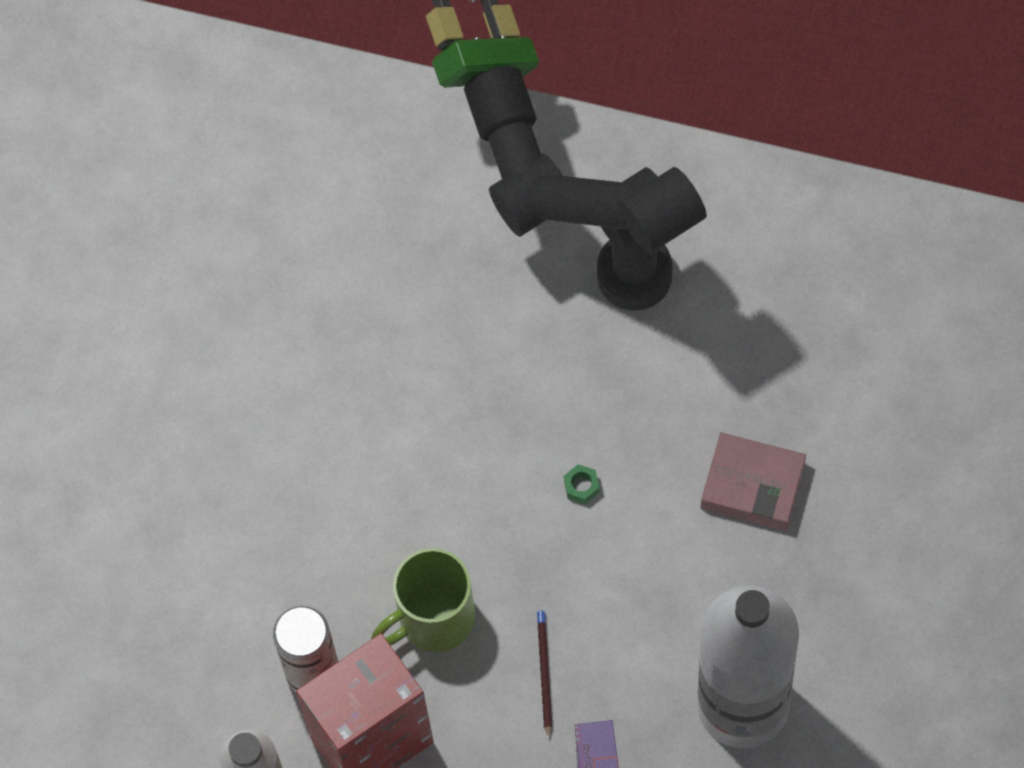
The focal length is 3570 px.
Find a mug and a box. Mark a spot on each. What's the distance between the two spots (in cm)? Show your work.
Mug: at (431, 601), depth ≈ 346.5 cm
Box: at (753, 481), depth ≈ 347.4 cm
Gap across the image ≈ 33.4 cm
Depth gap = 347.4 - 346.5 = 0.9 cm
Total distance = √(gap across the image² + depth gap²) = √(33.4² + 0.9²) = 33.4 cm
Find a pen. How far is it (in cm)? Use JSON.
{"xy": [544, 672], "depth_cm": 343.1}
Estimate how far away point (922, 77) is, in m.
4.66
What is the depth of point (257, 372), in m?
3.56
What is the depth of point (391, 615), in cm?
337.7
